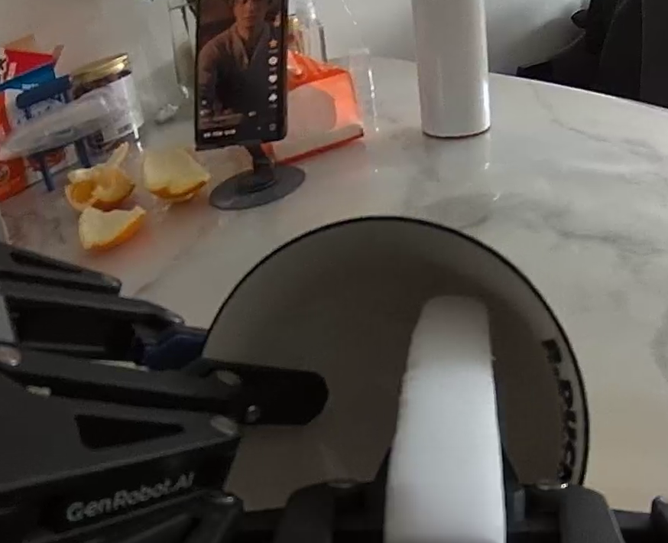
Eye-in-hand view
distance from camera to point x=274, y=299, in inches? 6.7 inches
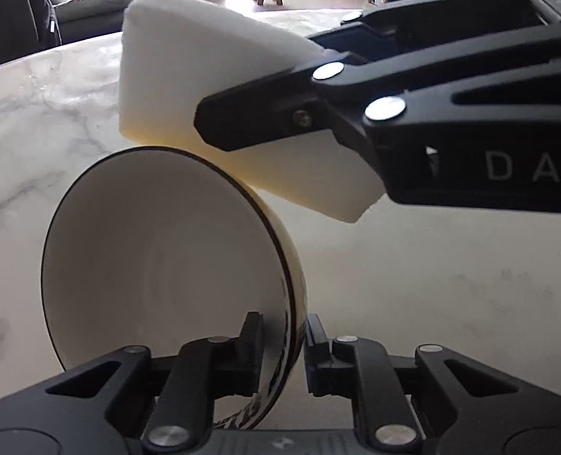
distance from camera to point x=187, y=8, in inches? 4.1 inches
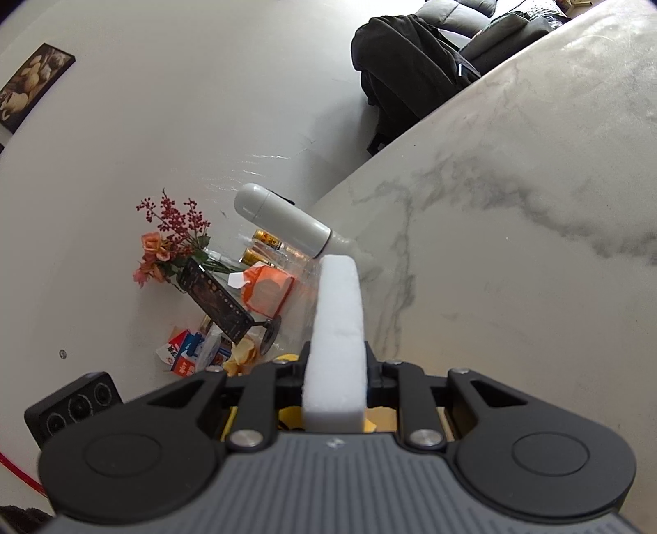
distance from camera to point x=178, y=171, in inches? 33.7 inches
